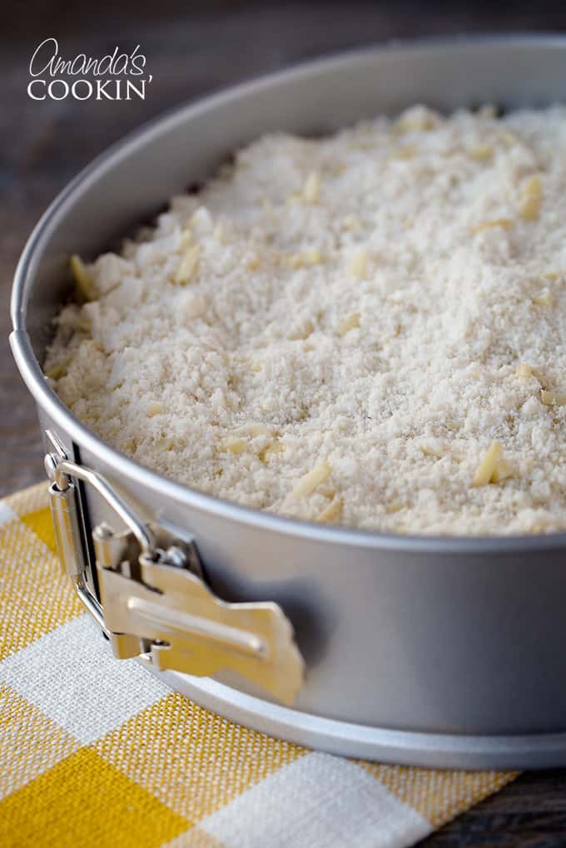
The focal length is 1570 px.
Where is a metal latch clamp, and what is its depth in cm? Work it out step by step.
Pixel: (167, 594)
Edges: (45, 465), (295, 696)
Apparent size = √((295 - 45)² + (696 - 465)²) = 340 px
Actual size ≈ 7.3 cm
Distance from the camera = focal length · actual size / apparent size = 1570 · 7.3 / 340 = 33.7 cm
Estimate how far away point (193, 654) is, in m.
0.340
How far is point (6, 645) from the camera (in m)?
0.389
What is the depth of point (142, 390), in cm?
39.5
